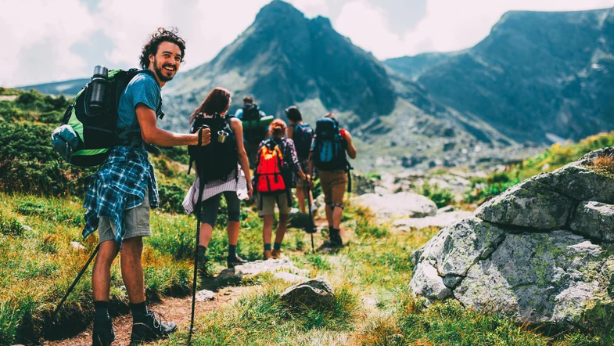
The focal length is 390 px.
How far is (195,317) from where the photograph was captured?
413 centimetres

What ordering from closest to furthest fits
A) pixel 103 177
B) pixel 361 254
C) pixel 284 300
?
pixel 103 177 → pixel 284 300 → pixel 361 254

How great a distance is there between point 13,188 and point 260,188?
4057 mm

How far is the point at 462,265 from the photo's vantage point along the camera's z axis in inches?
180

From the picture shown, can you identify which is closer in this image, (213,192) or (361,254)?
(213,192)

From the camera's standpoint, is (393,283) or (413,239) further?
(413,239)

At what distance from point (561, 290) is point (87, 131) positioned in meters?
4.67

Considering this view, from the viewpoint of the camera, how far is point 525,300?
3.98m

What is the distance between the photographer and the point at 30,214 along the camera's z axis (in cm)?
561

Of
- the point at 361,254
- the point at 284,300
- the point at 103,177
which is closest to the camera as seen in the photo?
the point at 103,177

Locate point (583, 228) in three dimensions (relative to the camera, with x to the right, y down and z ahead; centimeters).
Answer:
(294, 59, 414)

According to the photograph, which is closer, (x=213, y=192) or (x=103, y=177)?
(x=103, y=177)

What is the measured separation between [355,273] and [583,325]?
2.92 m

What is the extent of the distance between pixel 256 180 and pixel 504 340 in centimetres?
465

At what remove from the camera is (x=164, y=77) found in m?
3.54

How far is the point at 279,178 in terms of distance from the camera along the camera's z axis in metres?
6.89

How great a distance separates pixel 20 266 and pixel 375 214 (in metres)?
8.51

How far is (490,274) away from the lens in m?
4.32

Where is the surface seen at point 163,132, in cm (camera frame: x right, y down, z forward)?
(-123, -34, 333)

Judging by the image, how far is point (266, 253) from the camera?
6821 millimetres

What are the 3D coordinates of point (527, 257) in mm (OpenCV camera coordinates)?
(2388, 919, 4224)

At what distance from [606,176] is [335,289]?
3.20 metres

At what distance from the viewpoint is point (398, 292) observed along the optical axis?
491cm
